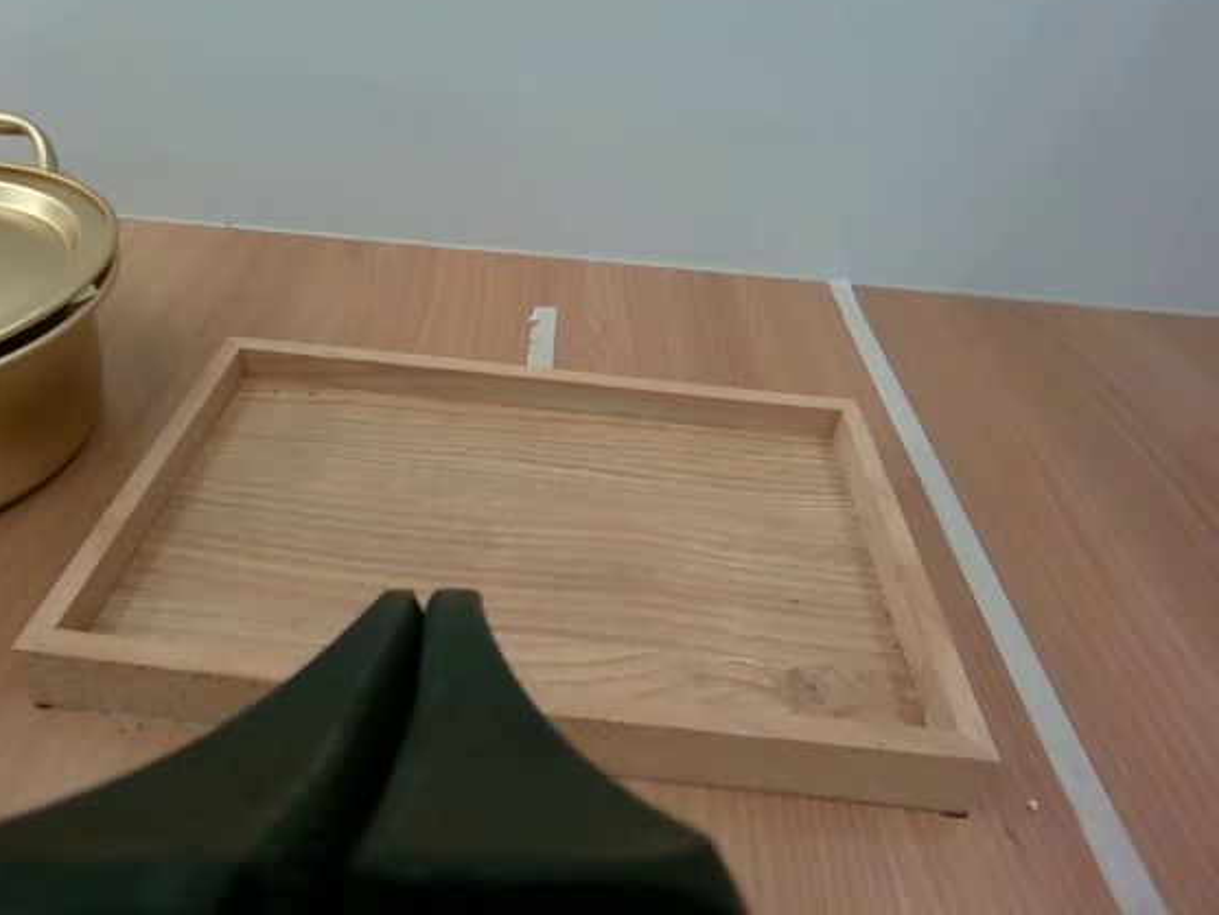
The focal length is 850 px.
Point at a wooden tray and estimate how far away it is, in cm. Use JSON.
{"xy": [690, 554], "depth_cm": 29.2}
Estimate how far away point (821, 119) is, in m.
0.431
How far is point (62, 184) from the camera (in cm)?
34.2
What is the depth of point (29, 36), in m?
0.436
